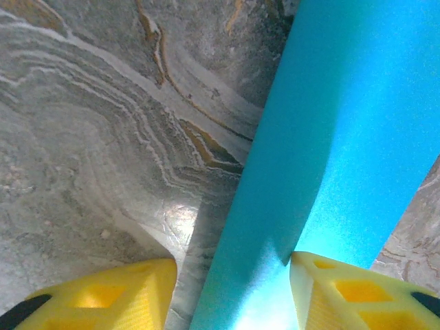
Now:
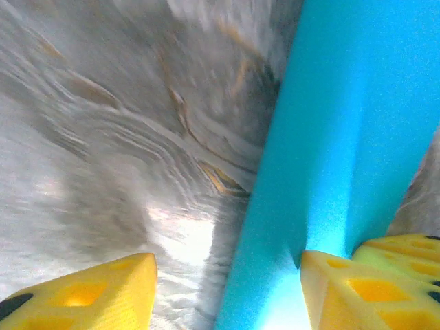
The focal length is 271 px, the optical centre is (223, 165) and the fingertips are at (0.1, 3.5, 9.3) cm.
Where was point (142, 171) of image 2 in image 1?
[103, 131]
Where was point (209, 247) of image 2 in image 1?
[192, 236]
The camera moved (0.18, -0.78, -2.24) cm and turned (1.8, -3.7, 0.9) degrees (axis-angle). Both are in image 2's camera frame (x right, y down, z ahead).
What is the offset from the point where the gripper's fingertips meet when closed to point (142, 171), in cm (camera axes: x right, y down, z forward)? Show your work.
Match in image 1: (103, 131)
Lens distortion: small
Corrected for the turn = (103, 131) rotated by (-1.8, 3.7, -0.9) degrees = (123, 142)
Parallax in y = 142 - 171 = -29 px
Pixels from centre = 142 - 165 = -23 px
Depth = (focal length · move down - pixels from centre · move ahead) / parallax = (271 · (-0.78) - (-23) · (-2.24)) / (-29) = (-211.38 - 51.52) / (-29) = -262.9 / (-29) = 9.1 cm
Right of the camera = (x - centre x) · depth / focal length = (142 - 223) · 9.1 / 271 = -2.7 cm
Down from the camera = (y - centre y) · depth / focal length = (171 - 165) · 9.1 / 271 = 0.2 cm
From the fingertips = (right, down, depth) - fingertips = (-2.7, 0.2, 9.1) - (0.1, 3.5, 9.3) = (-2.8, -3.3, -0.2) cm
If I closed now, would that point be between the fingertips? no
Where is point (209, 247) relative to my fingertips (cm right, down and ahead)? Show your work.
Match in image 1: (192, 236)
Lens distortion: small
Corrected for the turn = (192, 236) rotated by (-1.8, 3.7, -0.9) degrees = (211, 245)
Parallax in x = 211 - 209 = 2 px, too small to triangulate
Depth ≈ 11.0 cm
Right of the camera = (x - centre x) · depth / focal length = (209 - 223) · 11.0 / 271 = -0.6 cm
Down from the camera = (y - centre y) · depth / focal length = (247 - 165) · 11.0 / 271 = 3.3 cm
From the fingertips = (right, down, depth) - fingertips = (-0.6, 3.3, 11.0) - (0.1, 3.5, 9.3) = (-0.7, -0.2, 1.7) cm
If I closed now, would that point be between the fingertips? no
